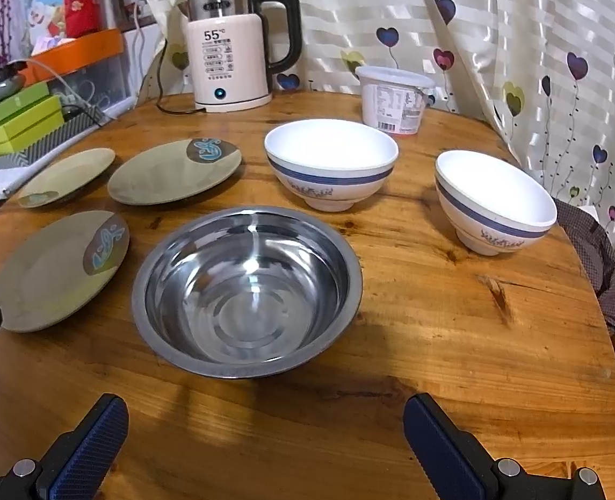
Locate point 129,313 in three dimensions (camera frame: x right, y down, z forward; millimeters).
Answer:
(-123, 42, 203)

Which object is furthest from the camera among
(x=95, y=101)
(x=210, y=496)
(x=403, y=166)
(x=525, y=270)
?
(x=95, y=101)

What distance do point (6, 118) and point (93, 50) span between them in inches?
10.35

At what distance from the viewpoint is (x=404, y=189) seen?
0.33 m

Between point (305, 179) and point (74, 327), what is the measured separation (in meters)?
0.20

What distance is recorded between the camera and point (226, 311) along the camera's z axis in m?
0.20

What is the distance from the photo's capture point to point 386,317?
8.15 inches

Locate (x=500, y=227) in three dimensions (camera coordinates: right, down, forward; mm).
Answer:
(137, -20, 206)

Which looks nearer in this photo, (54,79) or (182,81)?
(54,79)

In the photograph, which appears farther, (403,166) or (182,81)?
(182,81)

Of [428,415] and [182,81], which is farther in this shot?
[182,81]

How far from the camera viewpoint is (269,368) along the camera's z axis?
0.441 ft

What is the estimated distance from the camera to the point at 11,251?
10.28 inches

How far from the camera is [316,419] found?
154 millimetres

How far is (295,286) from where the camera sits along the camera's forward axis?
213mm

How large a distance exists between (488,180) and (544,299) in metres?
0.12

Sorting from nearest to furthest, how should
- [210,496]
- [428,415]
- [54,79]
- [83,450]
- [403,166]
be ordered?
1. [83,450]
2. [428,415]
3. [210,496]
4. [403,166]
5. [54,79]

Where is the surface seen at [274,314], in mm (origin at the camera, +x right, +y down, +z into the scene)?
(-21, 40, 204)

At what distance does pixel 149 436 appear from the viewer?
0.459 feet

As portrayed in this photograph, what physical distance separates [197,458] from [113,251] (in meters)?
0.18

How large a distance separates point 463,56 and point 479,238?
0.48 meters

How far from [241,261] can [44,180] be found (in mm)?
364

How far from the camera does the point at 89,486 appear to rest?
5.5 centimetres
